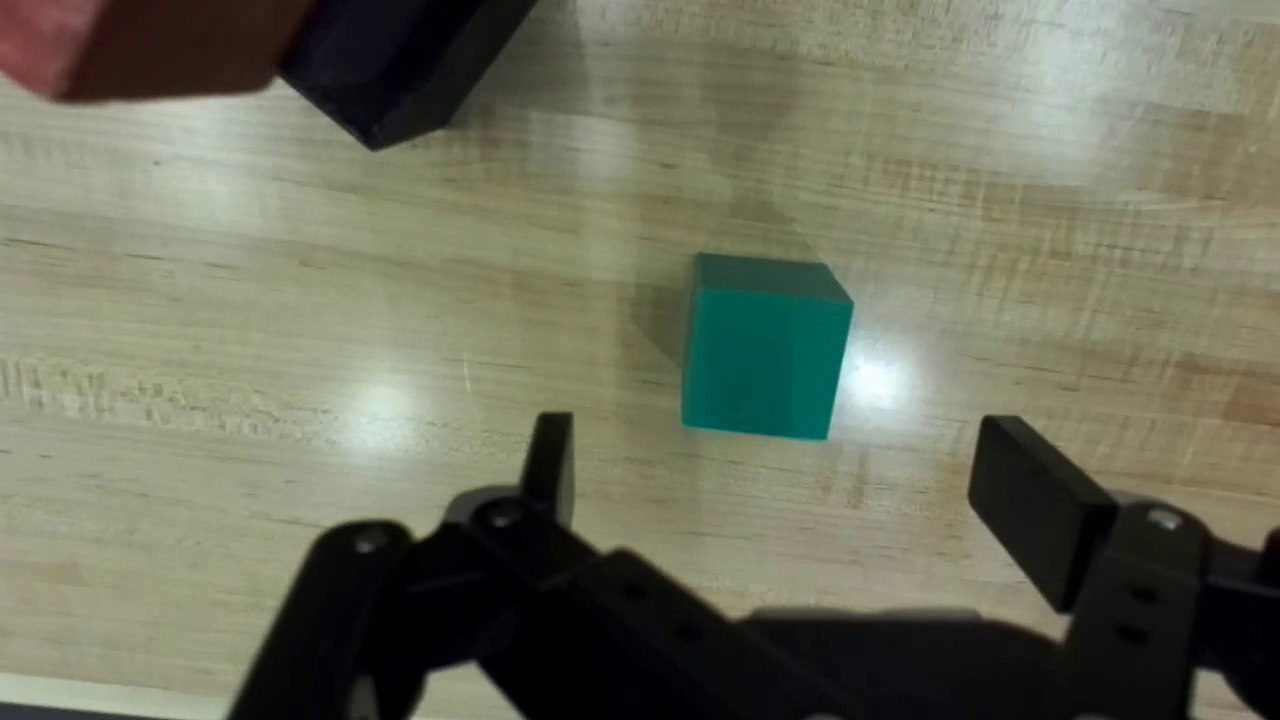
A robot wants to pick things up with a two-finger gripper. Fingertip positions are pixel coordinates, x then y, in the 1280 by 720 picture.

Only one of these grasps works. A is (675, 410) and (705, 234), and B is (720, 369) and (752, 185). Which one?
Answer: A

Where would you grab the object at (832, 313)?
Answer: [[651, 323], [851, 344]]

